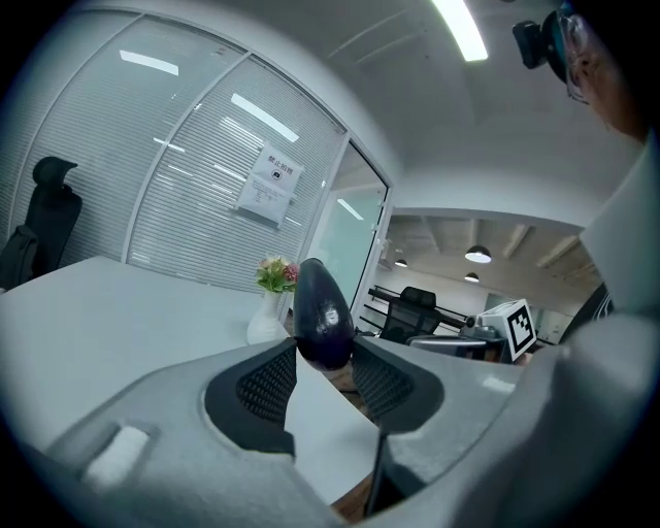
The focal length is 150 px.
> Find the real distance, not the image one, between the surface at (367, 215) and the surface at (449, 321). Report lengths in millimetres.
approx 1504 mm
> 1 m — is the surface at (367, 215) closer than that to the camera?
nope
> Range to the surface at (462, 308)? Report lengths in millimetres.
Estimated at 4226 mm.
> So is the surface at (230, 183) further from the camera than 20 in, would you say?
yep
